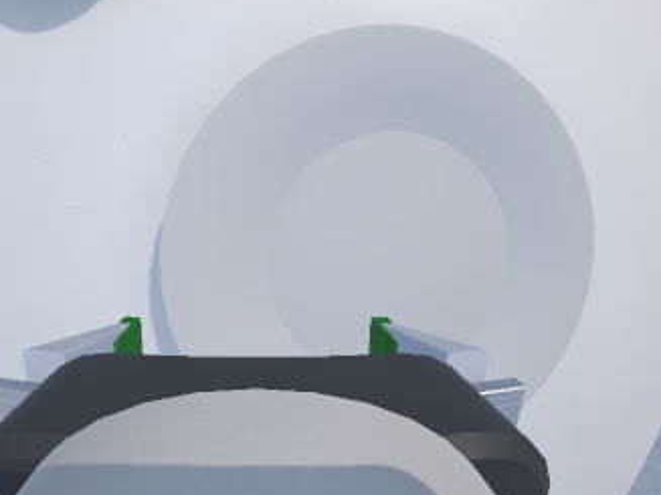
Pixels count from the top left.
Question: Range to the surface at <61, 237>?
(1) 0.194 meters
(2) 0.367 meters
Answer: (1) 0.194 meters

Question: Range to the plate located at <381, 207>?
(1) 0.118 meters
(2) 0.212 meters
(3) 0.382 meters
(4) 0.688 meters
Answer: (2) 0.212 meters

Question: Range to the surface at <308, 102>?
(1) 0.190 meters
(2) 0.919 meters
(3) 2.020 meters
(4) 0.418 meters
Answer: (1) 0.190 meters

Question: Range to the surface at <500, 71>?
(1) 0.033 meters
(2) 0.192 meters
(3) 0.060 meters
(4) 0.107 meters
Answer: (2) 0.192 meters

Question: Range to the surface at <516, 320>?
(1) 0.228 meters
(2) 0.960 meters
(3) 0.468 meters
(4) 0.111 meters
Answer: (1) 0.228 meters

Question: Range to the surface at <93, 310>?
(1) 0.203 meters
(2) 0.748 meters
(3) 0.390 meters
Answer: (1) 0.203 meters

